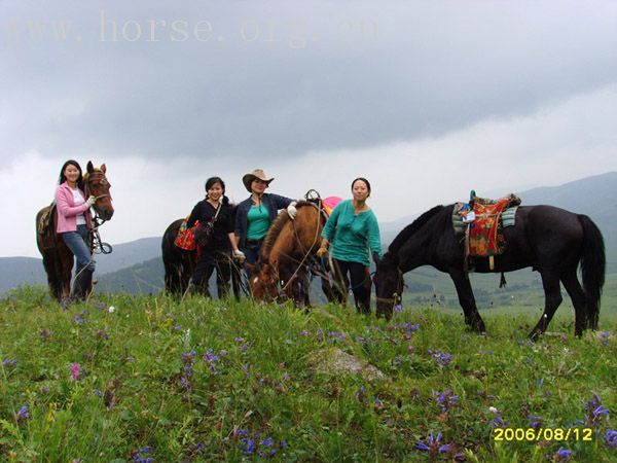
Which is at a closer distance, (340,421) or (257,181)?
(340,421)

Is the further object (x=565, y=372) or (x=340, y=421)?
(x=565, y=372)

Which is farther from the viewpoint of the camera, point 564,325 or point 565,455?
point 564,325

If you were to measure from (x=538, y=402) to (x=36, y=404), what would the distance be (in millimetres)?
3887

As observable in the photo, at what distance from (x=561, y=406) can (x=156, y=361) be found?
3.42 meters

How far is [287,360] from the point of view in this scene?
15.9ft

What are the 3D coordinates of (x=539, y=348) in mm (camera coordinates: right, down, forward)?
(2660, 1345, 5824)

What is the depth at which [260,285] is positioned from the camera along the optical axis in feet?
26.3

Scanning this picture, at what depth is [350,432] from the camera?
369 centimetres

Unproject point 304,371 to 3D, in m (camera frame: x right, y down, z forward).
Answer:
(-0.03, 1.32, 4.77)

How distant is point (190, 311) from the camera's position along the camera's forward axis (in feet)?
21.1

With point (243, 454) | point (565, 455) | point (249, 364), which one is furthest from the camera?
point (249, 364)

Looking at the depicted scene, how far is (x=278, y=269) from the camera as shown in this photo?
28.2 ft

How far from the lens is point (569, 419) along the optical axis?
364cm

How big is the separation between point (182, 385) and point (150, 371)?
21.8 inches

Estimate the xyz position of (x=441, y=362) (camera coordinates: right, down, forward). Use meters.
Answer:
(1.35, 1.33, 5.12)

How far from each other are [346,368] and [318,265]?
4092 millimetres

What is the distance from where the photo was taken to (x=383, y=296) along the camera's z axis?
28.5 feet

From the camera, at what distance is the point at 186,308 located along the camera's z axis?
22.7ft

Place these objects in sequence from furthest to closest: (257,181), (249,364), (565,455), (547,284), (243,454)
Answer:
(257,181) → (547,284) → (249,364) → (243,454) → (565,455)

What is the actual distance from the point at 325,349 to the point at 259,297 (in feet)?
9.55

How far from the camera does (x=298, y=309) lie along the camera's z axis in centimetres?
645

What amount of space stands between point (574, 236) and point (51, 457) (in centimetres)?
759
